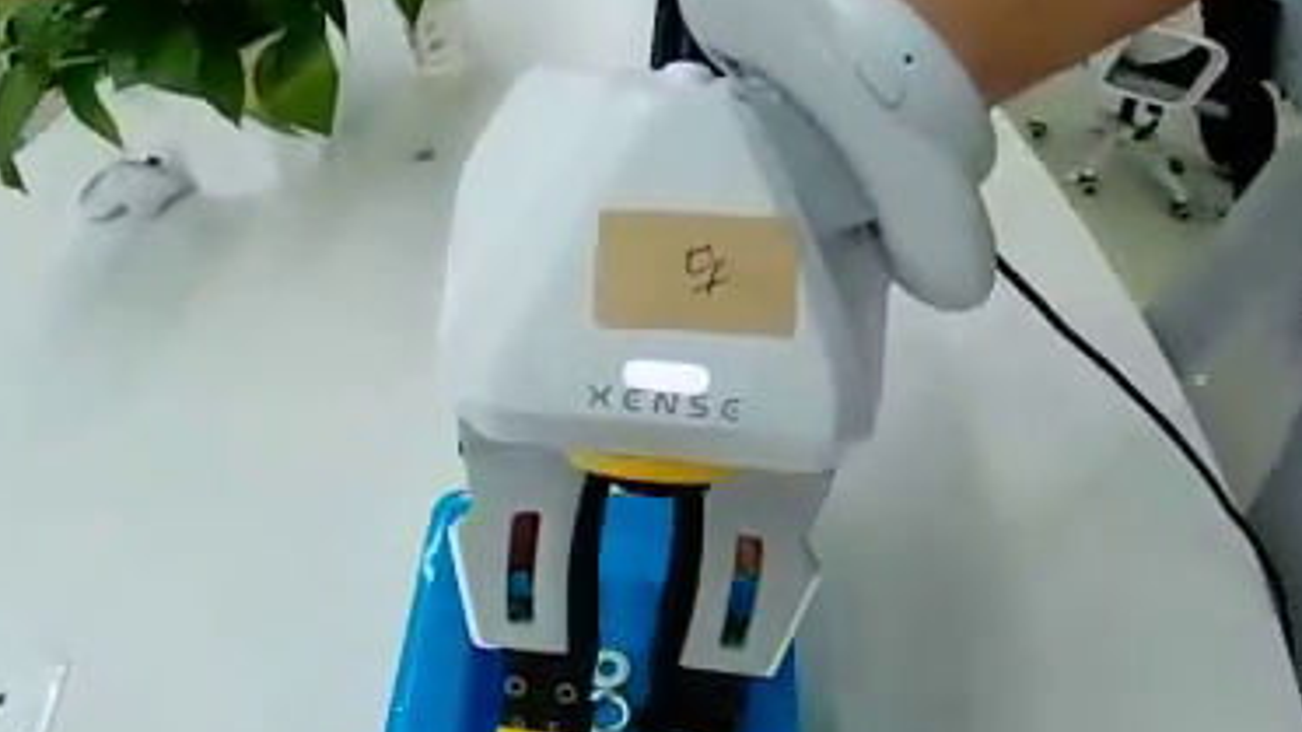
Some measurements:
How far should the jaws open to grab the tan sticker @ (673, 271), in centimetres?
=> 1.5cm
